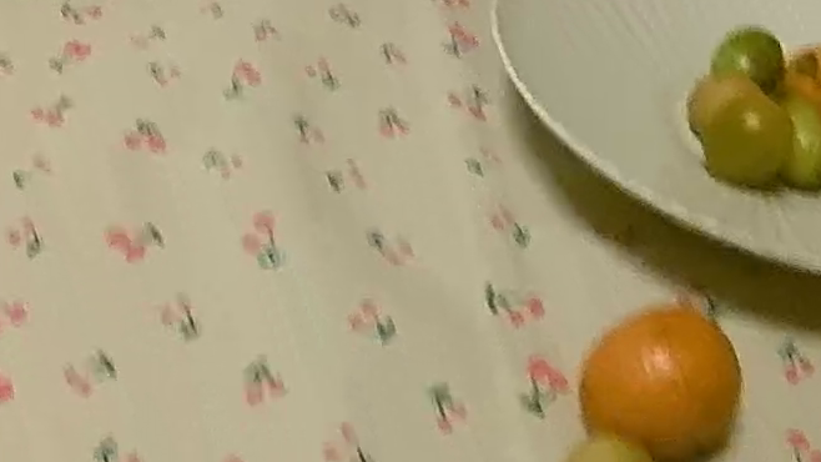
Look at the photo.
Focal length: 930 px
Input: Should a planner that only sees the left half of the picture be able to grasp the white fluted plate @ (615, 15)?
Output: no
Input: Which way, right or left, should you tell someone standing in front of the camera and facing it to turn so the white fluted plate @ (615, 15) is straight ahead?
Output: left
